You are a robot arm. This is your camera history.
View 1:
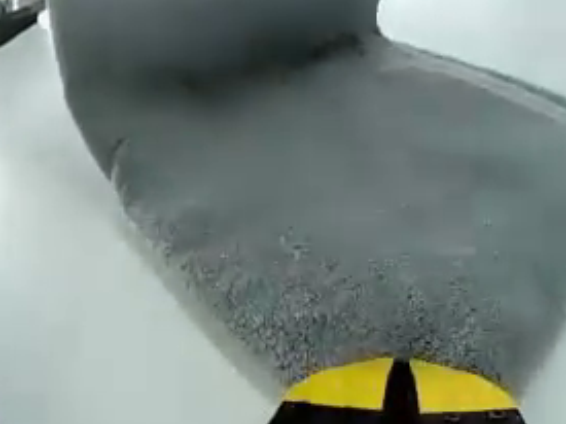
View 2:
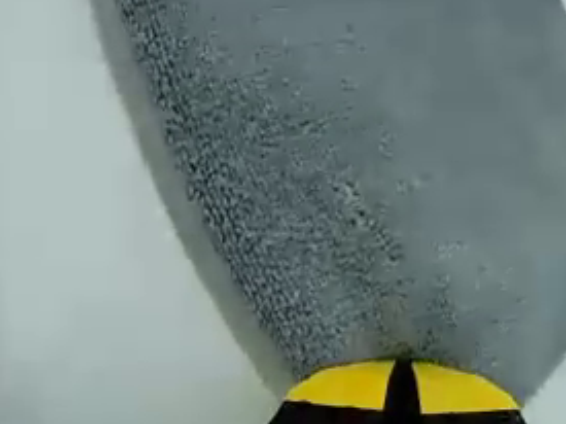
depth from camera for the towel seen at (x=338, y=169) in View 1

approx. 17.8 centimetres

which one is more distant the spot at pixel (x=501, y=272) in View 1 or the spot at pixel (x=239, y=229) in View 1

the spot at pixel (x=239, y=229) in View 1

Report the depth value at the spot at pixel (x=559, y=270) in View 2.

approx. 13.0 centimetres

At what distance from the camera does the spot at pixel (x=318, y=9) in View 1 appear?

approx. 22.8 centimetres

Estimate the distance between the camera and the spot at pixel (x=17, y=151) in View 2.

approx. 11.1 centimetres

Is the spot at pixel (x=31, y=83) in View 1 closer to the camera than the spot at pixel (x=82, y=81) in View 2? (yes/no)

no

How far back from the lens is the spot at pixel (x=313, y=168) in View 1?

approx. 18.1 centimetres

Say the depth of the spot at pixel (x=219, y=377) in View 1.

approx. 14.4 centimetres

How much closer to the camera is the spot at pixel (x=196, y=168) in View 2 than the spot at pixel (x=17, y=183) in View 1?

14.0 centimetres

